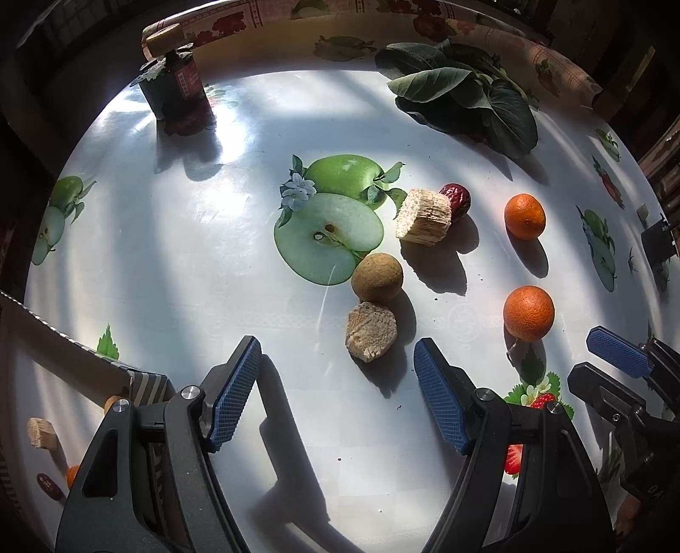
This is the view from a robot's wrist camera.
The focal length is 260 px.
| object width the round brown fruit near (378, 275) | 0.9 inches |
